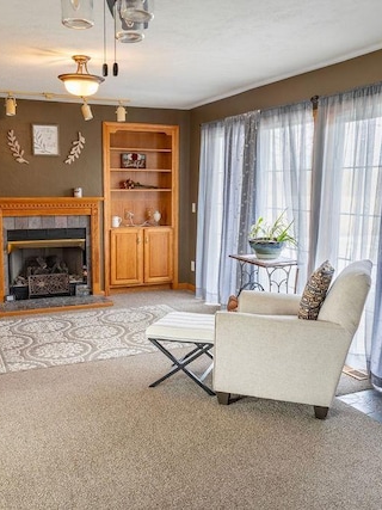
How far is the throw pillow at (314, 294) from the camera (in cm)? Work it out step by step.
Opposite edges: (328, 261), (304, 319)
Physical size: about 39.6 cm
Size in the image = sqrt((328 - 304)^2 + (319 - 261)^2) = 63 px
Focal length: about 490 px
Depth = focal length * physical size / size in the image = 490 * 39.6 / 63 = 308.0 cm
